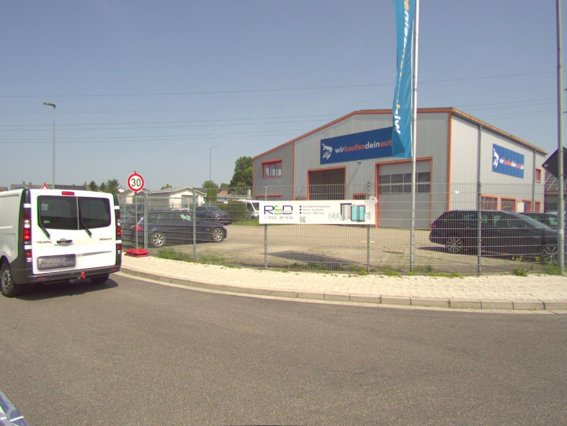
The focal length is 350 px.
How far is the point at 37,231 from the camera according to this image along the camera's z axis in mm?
5576

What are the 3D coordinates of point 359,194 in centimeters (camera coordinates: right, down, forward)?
(577, -141, 2722)

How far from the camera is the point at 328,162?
29.4m

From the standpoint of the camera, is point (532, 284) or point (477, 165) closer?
point (532, 284)

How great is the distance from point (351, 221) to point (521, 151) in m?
31.5

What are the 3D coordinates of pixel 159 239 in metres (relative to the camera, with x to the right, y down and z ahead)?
(-4.82, 1.01, 13.49)

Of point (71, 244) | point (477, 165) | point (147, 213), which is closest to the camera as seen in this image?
point (71, 244)

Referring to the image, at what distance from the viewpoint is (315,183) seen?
3478 centimetres

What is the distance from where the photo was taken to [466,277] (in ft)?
25.9

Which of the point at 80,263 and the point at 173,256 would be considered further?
the point at 173,256

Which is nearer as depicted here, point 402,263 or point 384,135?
point 402,263

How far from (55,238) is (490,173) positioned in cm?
2892

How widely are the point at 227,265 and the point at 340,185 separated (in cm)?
2926

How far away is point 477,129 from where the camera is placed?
2535 centimetres

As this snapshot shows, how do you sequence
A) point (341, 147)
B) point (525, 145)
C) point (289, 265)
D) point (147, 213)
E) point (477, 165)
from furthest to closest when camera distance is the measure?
1. point (525, 145)
2. point (341, 147)
3. point (477, 165)
4. point (147, 213)
5. point (289, 265)

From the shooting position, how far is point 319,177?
1384 inches

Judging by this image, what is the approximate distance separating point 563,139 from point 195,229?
930cm

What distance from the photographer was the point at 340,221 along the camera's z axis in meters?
8.35

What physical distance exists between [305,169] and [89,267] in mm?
26188

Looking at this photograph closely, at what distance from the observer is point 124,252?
6.79m

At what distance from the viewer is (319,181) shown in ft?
115

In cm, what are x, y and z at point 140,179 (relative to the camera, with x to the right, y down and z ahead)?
(-472, -106, 1142)

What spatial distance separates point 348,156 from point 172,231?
19.8 m
